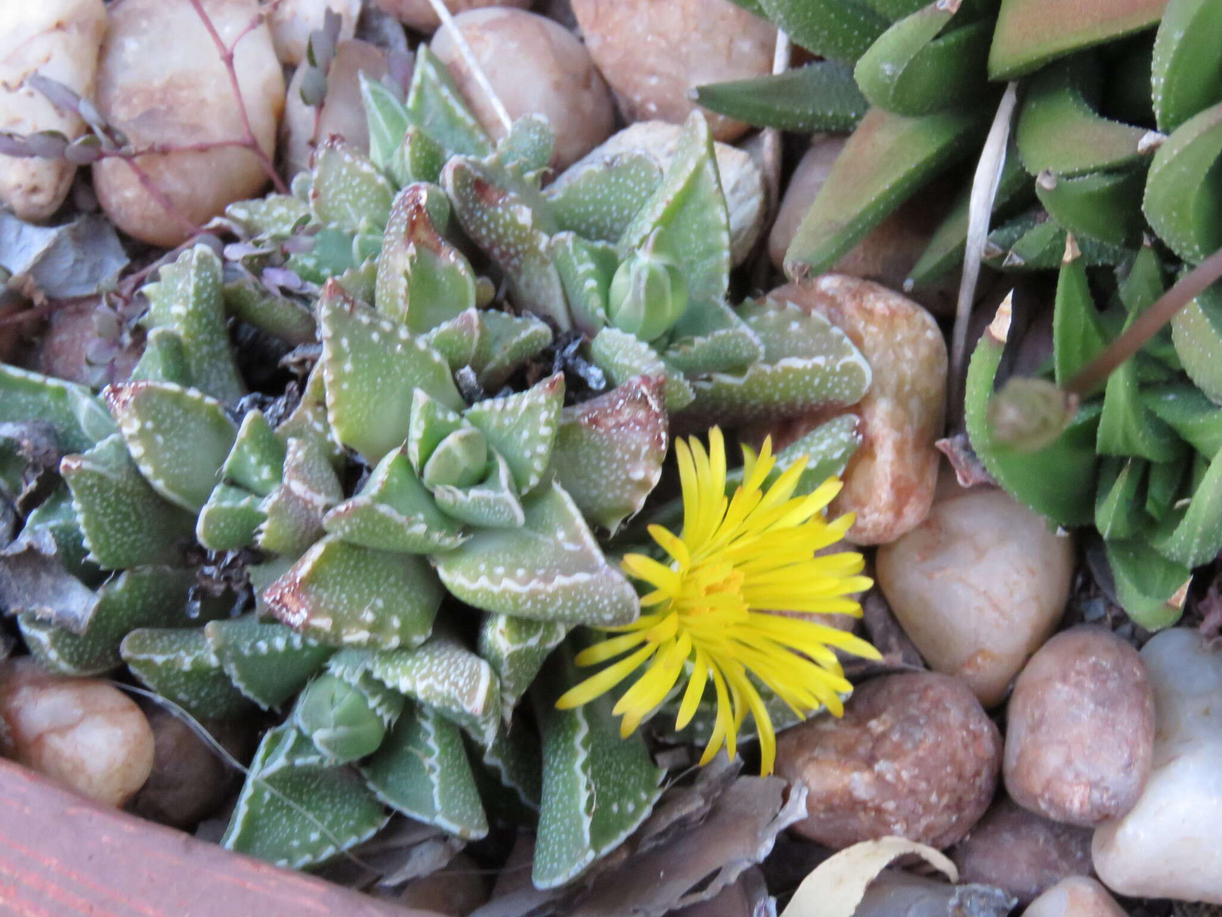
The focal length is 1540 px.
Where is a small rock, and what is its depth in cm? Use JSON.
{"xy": [886, 403], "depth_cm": 25.4}
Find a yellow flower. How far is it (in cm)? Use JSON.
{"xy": [734, 603], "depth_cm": 23.0}
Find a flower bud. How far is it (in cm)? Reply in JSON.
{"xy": [647, 294], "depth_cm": 22.8}
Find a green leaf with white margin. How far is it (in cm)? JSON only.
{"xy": [587, 780], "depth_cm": 22.5}
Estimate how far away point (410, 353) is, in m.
0.215
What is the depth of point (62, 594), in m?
0.224
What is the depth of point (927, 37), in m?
0.229
